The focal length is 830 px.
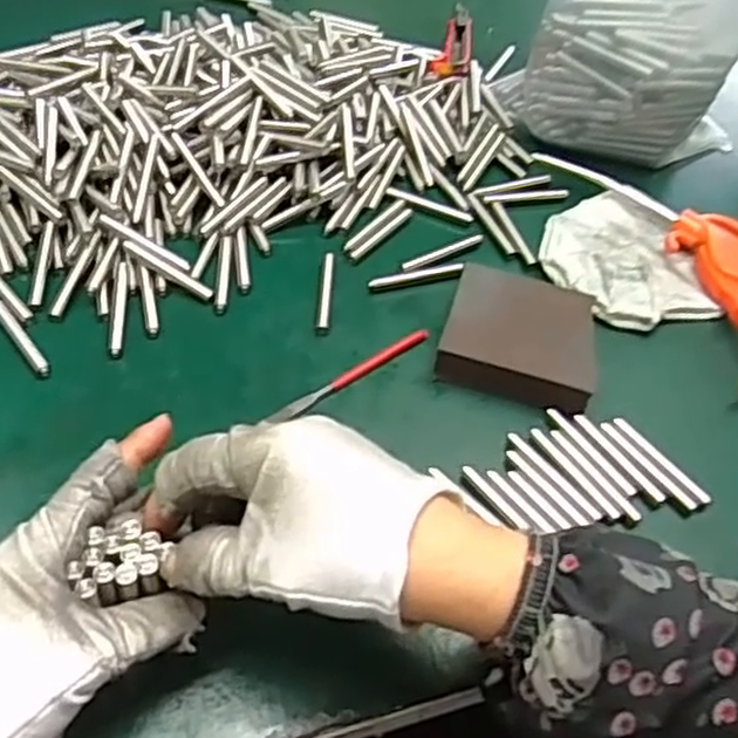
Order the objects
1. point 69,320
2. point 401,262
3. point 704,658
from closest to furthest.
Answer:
point 704,658
point 69,320
point 401,262

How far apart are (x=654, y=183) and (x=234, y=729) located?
451 mm

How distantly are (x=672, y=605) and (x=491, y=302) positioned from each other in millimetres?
216

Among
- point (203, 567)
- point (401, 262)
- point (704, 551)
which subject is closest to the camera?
point (203, 567)

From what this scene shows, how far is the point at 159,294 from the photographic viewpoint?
46.8 cm

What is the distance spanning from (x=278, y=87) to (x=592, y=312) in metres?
0.247

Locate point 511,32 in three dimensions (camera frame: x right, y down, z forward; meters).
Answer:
(0.121, -0.286, 0.682)

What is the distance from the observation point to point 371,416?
1.420 feet

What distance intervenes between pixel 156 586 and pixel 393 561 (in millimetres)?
103

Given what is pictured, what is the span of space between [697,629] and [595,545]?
39 mm

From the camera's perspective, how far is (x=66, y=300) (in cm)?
46.0

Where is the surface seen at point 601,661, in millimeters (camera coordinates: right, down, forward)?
(71, 88, 262)

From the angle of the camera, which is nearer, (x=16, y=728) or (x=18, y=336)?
(x=16, y=728)

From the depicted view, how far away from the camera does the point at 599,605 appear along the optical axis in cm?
26.5

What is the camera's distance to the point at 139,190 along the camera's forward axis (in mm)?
498

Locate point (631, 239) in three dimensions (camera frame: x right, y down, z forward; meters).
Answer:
(0.166, -0.082, 0.518)

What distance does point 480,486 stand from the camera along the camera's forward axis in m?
0.409

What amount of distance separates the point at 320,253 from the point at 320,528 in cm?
25.0

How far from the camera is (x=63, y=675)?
0.954 ft

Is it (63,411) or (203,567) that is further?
(63,411)

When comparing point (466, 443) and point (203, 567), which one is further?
point (466, 443)

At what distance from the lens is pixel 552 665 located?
26.6 centimetres

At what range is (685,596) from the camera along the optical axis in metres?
0.269
